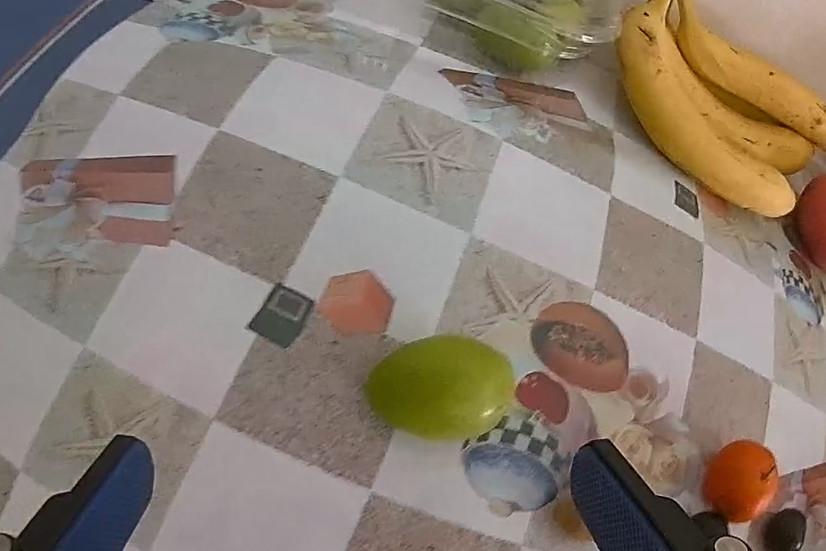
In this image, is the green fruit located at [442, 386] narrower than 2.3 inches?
Yes
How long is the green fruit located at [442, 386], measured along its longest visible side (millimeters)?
55 millimeters
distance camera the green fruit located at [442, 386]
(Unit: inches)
6.6 inches
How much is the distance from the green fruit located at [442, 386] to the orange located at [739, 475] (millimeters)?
151 millimeters
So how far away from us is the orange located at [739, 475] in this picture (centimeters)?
16.7 centimeters
